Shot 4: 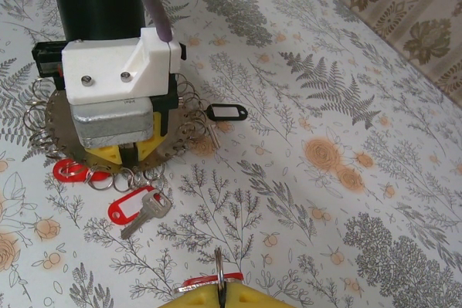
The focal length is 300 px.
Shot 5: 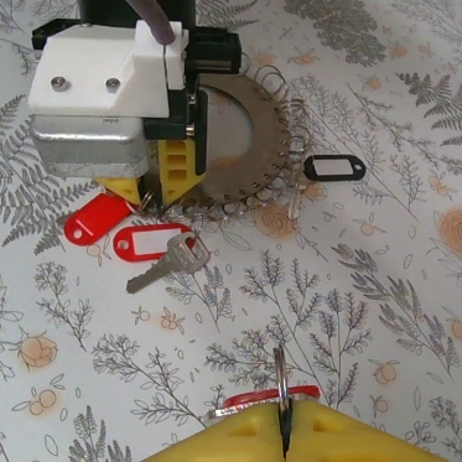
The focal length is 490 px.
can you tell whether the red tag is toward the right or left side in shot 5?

Left

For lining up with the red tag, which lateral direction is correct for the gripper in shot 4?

Left

